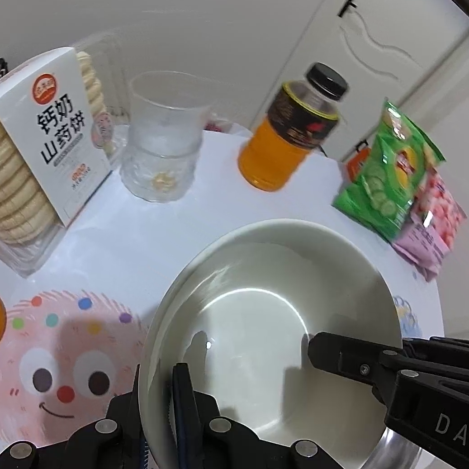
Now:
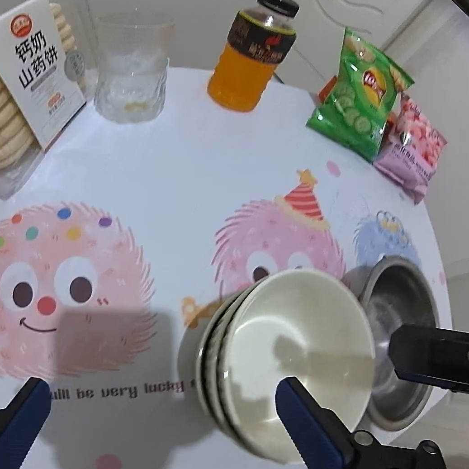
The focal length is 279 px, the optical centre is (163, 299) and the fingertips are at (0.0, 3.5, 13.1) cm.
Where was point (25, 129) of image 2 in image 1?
[46, 206]
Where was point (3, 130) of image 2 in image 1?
[23, 208]
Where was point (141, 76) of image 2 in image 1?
[173, 158]
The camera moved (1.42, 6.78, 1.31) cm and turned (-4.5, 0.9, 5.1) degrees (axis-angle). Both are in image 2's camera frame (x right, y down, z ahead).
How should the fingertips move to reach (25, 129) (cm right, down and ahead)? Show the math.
In image 1: (46, 206)
Lens distortion: too large to triangulate
Depth by eye ~ 19.9 cm
Right of the camera ~ -12.8 cm
Down from the camera ~ -15.7 cm
From the fingertips = (right, down, depth) - fingertips = (-12.8, -15.7, 19.9) - (0.0, 3.5, 13.1) = (-12.8, -19.2, 6.8) cm
Is that point where the fingertips would close? no
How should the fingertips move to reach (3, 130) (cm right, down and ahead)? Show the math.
In image 1: (23, 208)
Lens distortion: too large to triangulate
Depth by eye ~ 18.1 cm
Right of the camera ~ -14.0 cm
Down from the camera ~ -14.9 cm
From the fingertips = (right, down, depth) - fingertips = (-14.0, -14.9, 18.1) - (0.0, 3.5, 13.1) = (-14.0, -18.4, 5.0) cm
Is that point where the fingertips would close? no
